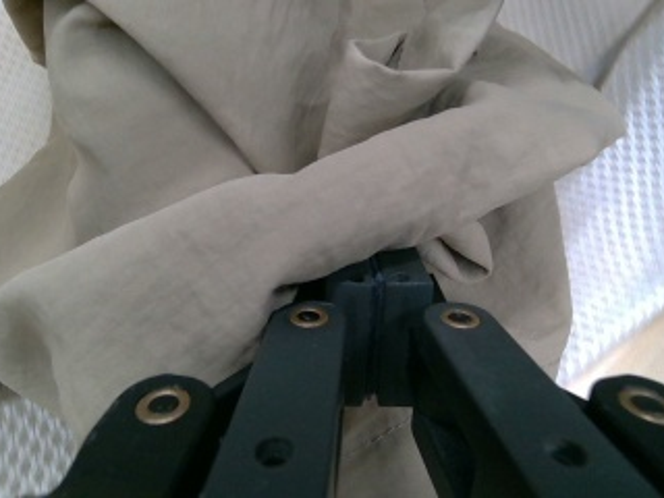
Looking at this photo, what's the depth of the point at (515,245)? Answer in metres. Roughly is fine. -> 0.12
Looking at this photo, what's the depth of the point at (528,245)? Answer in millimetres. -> 123
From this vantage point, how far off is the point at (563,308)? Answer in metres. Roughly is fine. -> 0.12
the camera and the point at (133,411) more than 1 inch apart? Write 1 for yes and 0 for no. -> 1
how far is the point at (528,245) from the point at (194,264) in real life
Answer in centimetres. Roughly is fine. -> 9
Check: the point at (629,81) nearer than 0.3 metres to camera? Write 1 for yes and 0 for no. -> 1
